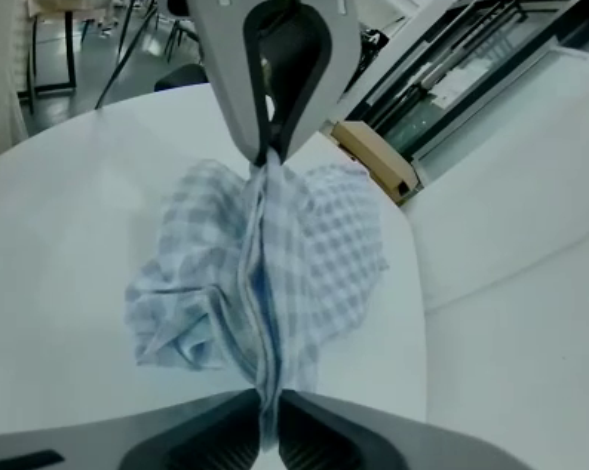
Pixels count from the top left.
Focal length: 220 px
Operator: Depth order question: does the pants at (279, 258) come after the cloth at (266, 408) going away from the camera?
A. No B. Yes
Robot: B
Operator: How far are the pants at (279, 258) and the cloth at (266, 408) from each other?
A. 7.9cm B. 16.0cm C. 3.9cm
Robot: A
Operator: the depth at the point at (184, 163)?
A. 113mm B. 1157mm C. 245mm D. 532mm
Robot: C
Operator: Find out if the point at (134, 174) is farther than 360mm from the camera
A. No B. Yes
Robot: A
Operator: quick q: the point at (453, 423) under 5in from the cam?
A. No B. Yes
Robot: A
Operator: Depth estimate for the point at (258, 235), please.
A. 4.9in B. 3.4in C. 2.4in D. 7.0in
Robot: A
